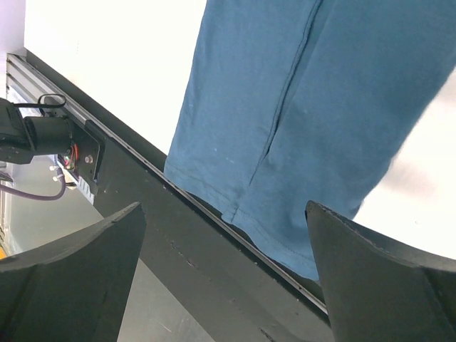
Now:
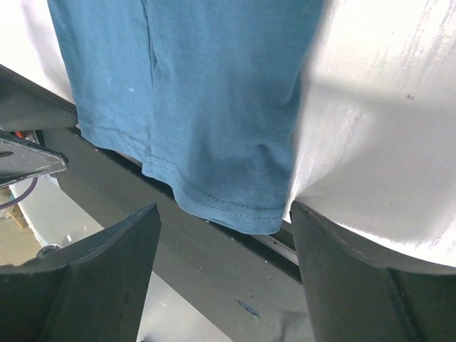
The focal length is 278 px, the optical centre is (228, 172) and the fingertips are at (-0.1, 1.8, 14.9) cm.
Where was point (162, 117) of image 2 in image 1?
[258, 188]
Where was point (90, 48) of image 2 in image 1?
[207, 125]
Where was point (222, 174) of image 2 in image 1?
[300, 236]
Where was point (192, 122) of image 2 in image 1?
[281, 198]
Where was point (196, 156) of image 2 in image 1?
[280, 219]
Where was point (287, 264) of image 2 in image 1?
[312, 305]
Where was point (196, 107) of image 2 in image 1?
[287, 190]
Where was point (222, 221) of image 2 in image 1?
[288, 266]
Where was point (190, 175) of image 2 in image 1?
[274, 231]
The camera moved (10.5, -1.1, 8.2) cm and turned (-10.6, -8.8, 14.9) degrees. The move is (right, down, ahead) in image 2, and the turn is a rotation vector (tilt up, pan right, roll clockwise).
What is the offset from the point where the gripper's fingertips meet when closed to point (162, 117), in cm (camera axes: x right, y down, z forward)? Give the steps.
Match in image 1: (258, 188)
Lens distortion: small
With the camera's turn undone = (258, 188) rotated by (10.6, 8.8, -14.9) degrees = (299, 122)
Disparity in x = 299 - 162 = 137 px
Pixels from centre = 299 - 228 = 71 px
Depth = (focal length × move right - pixels from centre × move ahead) / disparity = (278 × 10.5 - 71 × 8.2) / 137 = (2919 - 582.2) / 137 = 2336.8 / 137 = 17.1 cm
Right of the camera = (x - centre x) × depth / focal length = (162 - 228) × 17.1 / 278 = -4.1 cm
Down from the camera = (y - centre y) × depth / focal length = (117 - 172) × 17.1 / 278 = -3.4 cm
Offset = (right, down, depth) - fingertips = (-4.1, -3.4, 17.1) - (-0.1, 1.8, 14.9) = (-4.0, -5.2, 2.2) cm
If I closed now, would that point be between the fingertips? no
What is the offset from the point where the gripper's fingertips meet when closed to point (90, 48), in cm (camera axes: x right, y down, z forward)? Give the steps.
Match in image 1: (207, 125)
Lens distortion: small
With the camera's turn undone = (207, 125) rotated by (10.6, 8.8, -14.9) degrees = (231, 72)
Disparity in x = 231 - 90 = 141 px
Pixels from centre = 231 - 228 = 3 px
Depth = (focal length × move right - pixels from centre × move ahead) / disparity = (278 × 10.5 - 3 × 8.2) / 141 = (2919 - 24.6) / 141 = 2894.4 / 141 = 20.5 cm
Right of the camera = (x - centre x) × depth / focal length = (90 - 228) × 20.5 / 278 = -10.2 cm
Down from the camera = (y - centre y) × depth / focal length = (48 - 172) × 20.5 / 278 = -9.1 cm
Offset = (right, down, depth) - fingertips = (-10.2, -9.1, 20.5) - (-0.1, 1.8, 14.9) = (-10.1, -10.9, 5.6) cm
If I closed now, would that point be between the fingertips? no
